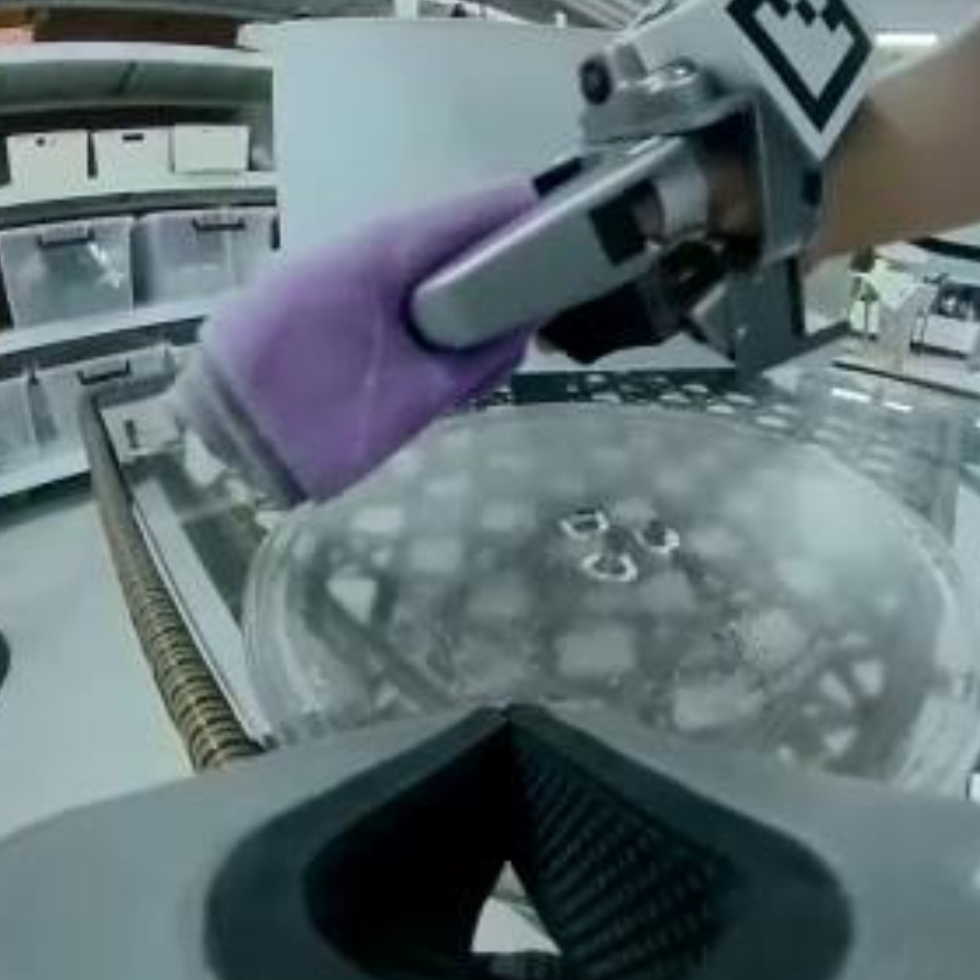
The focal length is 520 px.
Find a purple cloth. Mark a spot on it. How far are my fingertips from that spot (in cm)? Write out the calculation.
Where the fingertips would meet: at (544, 702), depth ≈ 11.0 cm
Purple cloth: at (306, 386), depth ≈ 15.0 cm
Forward = object depth - fingertip depth = 15.0 - 11.0 = 4.0 cm
Right of the fingertips ≈ -6.8 cm
Down from the fingertips ≈ -7.5 cm
Distance = √(forward² + right² + down²) = √(4.0² + (-6.8)² + (-7.5)²) = 10.9 cm
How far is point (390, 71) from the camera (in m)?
0.289
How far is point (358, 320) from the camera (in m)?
0.157
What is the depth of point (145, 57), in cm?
118.5
